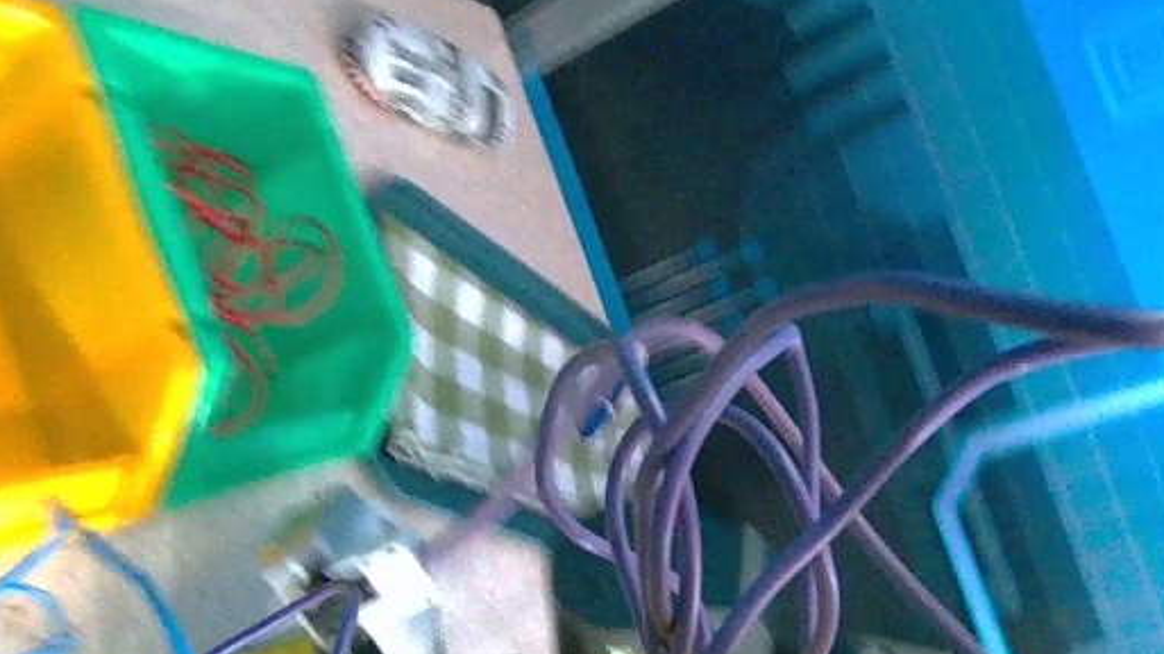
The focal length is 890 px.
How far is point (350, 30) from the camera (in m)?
0.60
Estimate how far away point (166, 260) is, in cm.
31.1
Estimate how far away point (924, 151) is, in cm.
73.8
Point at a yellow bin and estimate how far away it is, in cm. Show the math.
Position in the image: (66, 373)
Edges: (62, 14), (62, 502)
Size in pixels = 502 - 14 = 488 px
True size ≈ 17.0 cm
Distance from the camera = focal length * true size / size in pixels = 890 * 17.0 / 488 = 31.0 cm
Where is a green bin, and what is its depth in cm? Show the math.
Position in the image: (252, 203)
Edges: (218, 45), (298, 467)
Size in pixels = sqrt((298 - 218)^2 + (467 - 45)^2) = 430 px
True size ≈ 18.2 cm
Distance from the camera = focal length * true size / size in pixels = 890 * 18.2 / 430 = 37.7 cm
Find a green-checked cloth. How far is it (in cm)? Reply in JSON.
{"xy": [484, 357], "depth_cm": 59.2}
